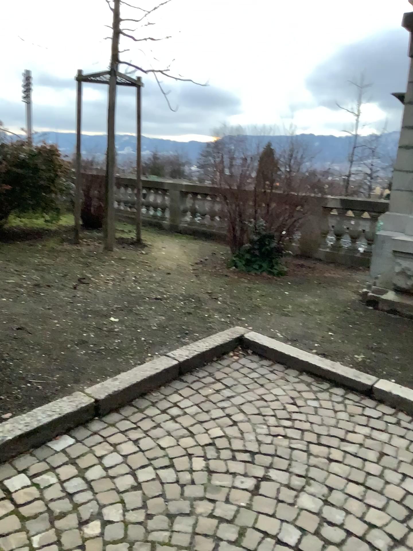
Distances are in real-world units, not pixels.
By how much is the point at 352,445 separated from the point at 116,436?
129 cm

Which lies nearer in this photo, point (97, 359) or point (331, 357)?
point (97, 359)

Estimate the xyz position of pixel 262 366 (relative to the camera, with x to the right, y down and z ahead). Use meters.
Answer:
(0.42, 0.72, 3.40)

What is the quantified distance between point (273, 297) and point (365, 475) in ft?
8.31

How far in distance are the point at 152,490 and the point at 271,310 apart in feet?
8.18

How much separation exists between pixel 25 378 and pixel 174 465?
3.65ft

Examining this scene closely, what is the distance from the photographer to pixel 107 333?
348 cm

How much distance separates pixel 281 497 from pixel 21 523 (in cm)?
112

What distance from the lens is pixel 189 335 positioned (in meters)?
3.61

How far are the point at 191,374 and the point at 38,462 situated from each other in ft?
4.05

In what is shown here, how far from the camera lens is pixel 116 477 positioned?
2.13 m

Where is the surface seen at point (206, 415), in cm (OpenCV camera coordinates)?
(0, 87, 271)

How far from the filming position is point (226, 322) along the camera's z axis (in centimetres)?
394

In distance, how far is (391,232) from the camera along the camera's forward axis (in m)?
4.70

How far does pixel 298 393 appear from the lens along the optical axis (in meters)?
3.01

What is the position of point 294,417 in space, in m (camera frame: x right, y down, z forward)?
(0.53, 0.89, 2.73)

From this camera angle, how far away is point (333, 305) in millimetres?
4531

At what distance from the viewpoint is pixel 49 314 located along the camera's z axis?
12.2 ft

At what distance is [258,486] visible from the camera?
2.14m
